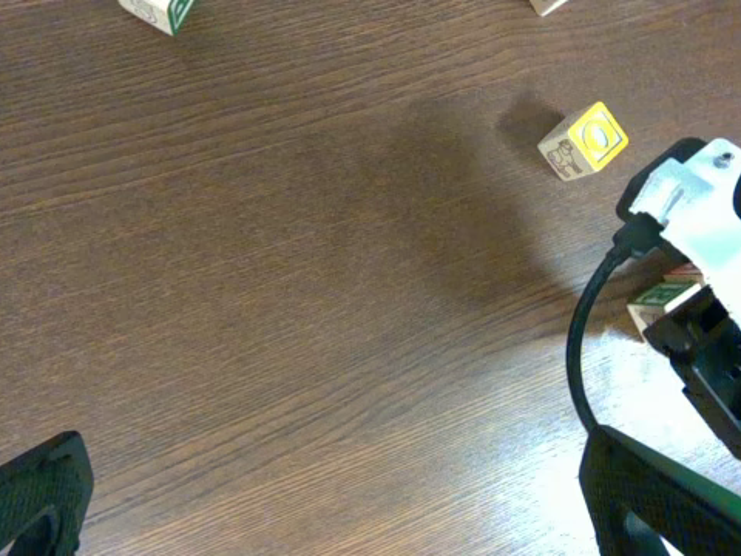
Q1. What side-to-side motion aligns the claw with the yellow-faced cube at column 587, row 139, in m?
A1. Right 0.14 m.

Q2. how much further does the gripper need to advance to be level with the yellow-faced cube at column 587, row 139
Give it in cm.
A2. Approximately 22 cm.

